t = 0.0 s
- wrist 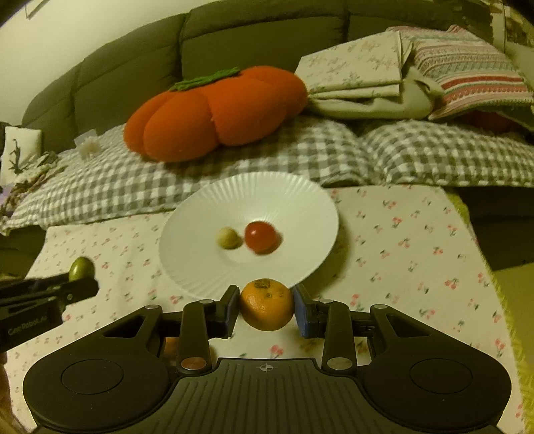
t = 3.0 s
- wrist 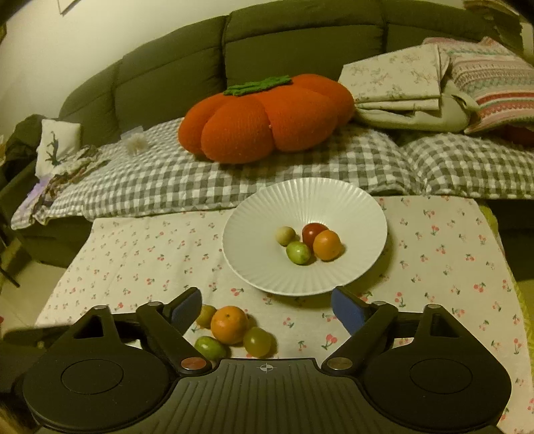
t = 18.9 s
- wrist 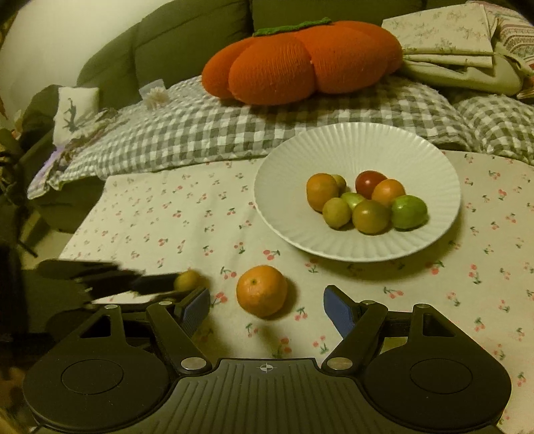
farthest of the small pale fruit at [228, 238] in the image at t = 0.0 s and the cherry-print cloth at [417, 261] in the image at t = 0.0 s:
the small pale fruit
